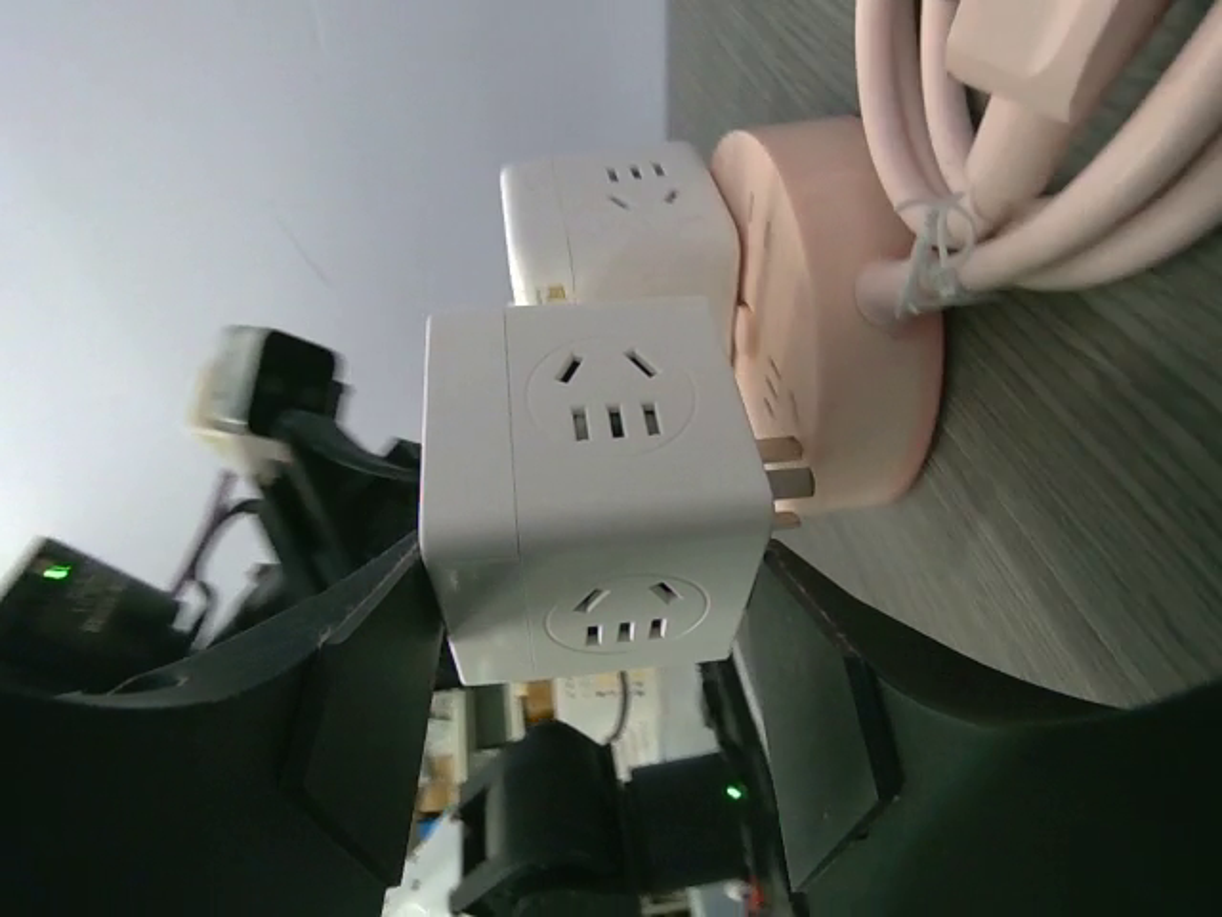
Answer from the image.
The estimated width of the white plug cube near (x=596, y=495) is 6 cm.
